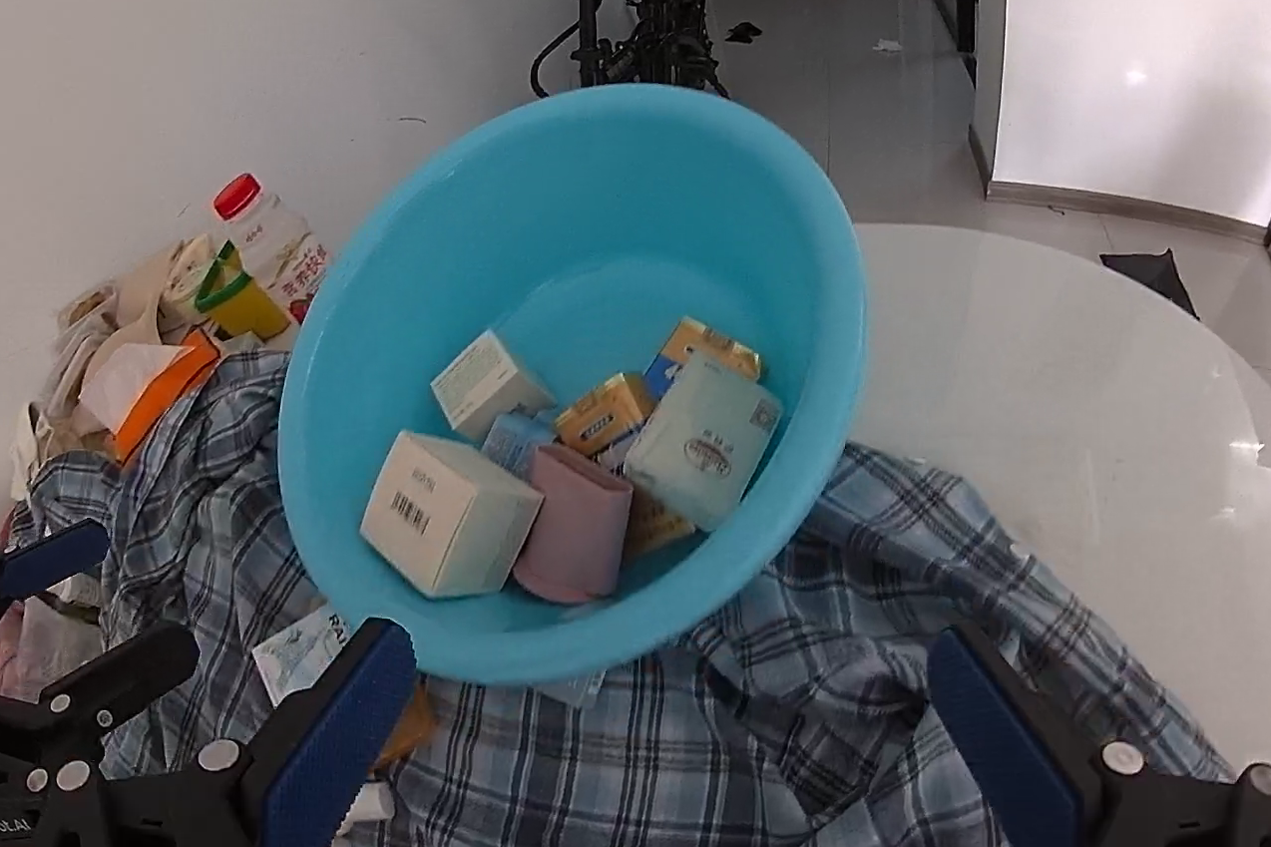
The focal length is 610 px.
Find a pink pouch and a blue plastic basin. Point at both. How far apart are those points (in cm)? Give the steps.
Pink pouch: at (576, 528), depth ≈ 28.7 cm
Blue plastic basin: at (571, 199), depth ≈ 34.6 cm
Offset across the image ≈ 18.9 cm
Depth offset = 34.6 - 28.7 = 5.9 cm
Total distance = √(offset across the image² + depth offset²) = √(18.9² + 5.9²) = 19.8 cm
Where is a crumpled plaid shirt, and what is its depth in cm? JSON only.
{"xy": [820, 777], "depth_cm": 25.1}
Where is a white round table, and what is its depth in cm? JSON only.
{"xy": [1119, 428], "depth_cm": 30.1}
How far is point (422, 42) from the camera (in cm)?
107.2
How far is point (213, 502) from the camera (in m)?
0.34
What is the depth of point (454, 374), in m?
0.35
